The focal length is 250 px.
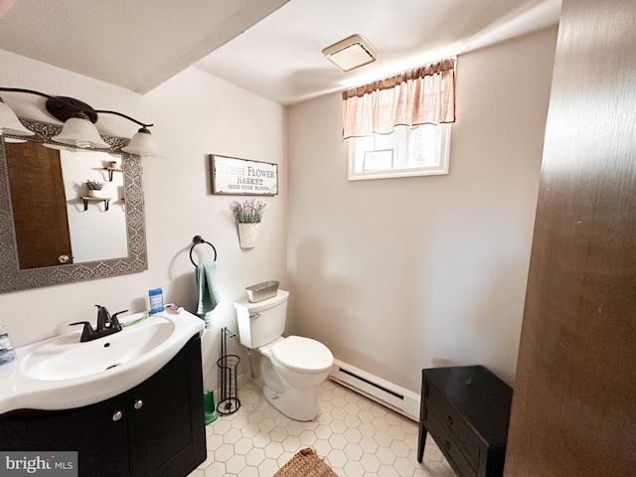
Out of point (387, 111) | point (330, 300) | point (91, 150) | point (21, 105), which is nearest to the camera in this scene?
point (21, 105)

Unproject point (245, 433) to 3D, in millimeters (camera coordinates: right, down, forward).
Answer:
(-470, 1273, 1618)

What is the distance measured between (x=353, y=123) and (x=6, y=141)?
1.75m

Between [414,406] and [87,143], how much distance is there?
2.38 metres

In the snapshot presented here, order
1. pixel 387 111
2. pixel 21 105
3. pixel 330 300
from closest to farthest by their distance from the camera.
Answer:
pixel 21 105
pixel 387 111
pixel 330 300

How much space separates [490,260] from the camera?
141cm

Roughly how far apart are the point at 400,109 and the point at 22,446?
7.40 feet

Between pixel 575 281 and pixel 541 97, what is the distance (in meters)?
1.17

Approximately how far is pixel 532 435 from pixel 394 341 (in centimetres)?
122

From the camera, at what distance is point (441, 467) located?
1.42 metres

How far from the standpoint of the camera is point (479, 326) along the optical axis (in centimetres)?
146

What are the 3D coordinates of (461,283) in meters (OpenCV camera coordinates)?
(0.87, 0.27, 1.51)

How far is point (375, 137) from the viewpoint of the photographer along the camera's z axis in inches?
71.9

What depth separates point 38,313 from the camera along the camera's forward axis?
1.12 metres

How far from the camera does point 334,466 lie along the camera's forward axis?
55.8 inches

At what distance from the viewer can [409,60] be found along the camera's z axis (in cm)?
147

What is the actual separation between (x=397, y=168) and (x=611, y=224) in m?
1.40

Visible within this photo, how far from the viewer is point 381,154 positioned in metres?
1.82

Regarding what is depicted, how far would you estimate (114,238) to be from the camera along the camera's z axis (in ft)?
4.34

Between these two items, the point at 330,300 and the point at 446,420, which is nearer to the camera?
the point at 446,420

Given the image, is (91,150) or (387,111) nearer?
(91,150)

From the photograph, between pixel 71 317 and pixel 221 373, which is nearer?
pixel 71 317

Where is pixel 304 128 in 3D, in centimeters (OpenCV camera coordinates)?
(-11, -92, 209)
